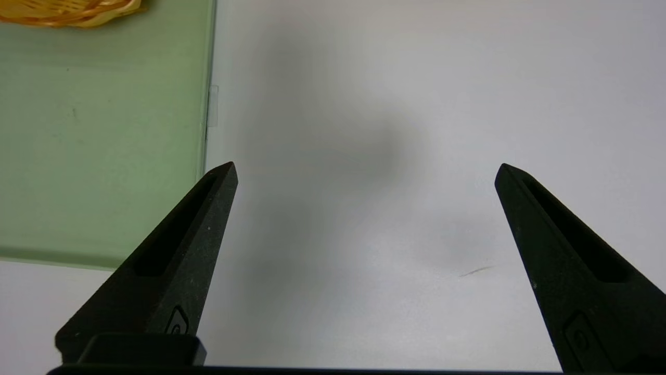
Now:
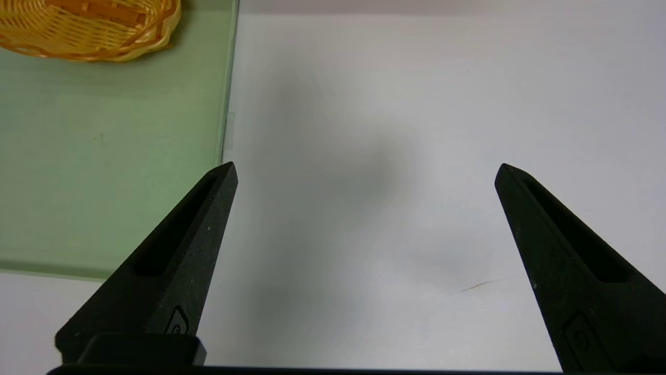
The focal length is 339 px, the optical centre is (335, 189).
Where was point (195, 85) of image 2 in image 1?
[174, 54]
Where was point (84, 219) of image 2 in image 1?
[62, 201]
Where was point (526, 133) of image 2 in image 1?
[536, 108]
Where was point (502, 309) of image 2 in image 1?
[503, 294]
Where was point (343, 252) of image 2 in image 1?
[337, 236]
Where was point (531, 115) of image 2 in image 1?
[543, 88]
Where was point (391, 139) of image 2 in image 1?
[389, 115]
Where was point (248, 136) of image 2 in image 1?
[234, 111]
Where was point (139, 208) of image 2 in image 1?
[120, 190]
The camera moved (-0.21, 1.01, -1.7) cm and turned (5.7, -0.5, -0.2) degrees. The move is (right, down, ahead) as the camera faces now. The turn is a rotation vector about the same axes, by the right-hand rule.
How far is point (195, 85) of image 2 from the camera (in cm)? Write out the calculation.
Same point in image 1: (174, 54)
Lens distortion: small
Without the rotation = (174, 54) rotated by (-5.7, 0.5, 0.2) degrees = (183, 92)
Shift in x = 183 − 195 = -12 px
Pixels from centre = 183 − 335 = -152 px
Depth = (focal length × move right − pixels from centre × move ahead) / shift = (339 × (-0.21) − (-152) × (-1.7)) / (-12) = (-71.19 − 258.4) / (-12) = -329.59 / (-12) = 27.5 cm
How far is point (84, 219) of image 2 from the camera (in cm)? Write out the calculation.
Same point in image 1: (62, 201)
Lens distortion: small
Without the rotation = (62, 201) rotated by (-5.7, 0.5, 0.2) degrees = (64, 234)
Shift in x = 64 − 84 = -20 px
Pixels from centre = 64 − 335 = -271 px
Depth = (focal length × move right − pixels from centre × move ahead) / shift = (339 × (-0.21) − (-271) × (-1.7)) / (-20) = (-71.19 − 460.7) / (-20) = -531.89 / (-20) = 26.6 cm
